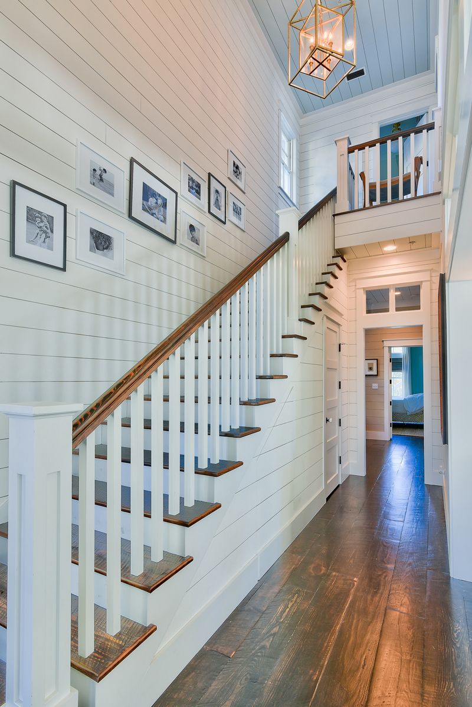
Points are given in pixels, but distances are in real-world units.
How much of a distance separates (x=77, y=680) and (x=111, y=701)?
15cm

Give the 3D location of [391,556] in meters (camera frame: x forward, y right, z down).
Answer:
(2.94, 1.20, 1.57)

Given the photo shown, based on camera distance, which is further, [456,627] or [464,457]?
[464,457]

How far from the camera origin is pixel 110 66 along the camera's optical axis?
259cm

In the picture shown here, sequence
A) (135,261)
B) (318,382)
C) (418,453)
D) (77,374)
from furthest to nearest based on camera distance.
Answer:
(418,453), (318,382), (135,261), (77,374)

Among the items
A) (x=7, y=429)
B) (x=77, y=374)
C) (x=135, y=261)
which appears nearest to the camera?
(x=7, y=429)

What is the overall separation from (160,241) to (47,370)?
1401 mm

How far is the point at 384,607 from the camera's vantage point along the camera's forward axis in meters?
2.28

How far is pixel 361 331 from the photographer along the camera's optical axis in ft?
17.6

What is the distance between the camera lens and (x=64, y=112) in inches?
89.0

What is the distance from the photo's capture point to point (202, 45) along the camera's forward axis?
3645mm

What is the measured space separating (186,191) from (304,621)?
3271 mm

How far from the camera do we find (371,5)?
4.62 m

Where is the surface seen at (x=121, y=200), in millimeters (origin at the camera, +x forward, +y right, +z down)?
(2656, -796, -1066)

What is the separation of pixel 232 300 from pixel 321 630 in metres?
1.90

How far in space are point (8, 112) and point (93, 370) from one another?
4.84 ft

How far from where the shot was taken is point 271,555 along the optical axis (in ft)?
8.91

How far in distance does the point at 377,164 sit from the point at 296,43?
6.81 feet

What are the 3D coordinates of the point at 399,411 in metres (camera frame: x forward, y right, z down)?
(11.07, 4.76, 1.70)

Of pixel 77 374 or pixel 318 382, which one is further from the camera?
pixel 318 382

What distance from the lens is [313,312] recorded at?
363 cm

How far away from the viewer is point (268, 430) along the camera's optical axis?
2627 mm
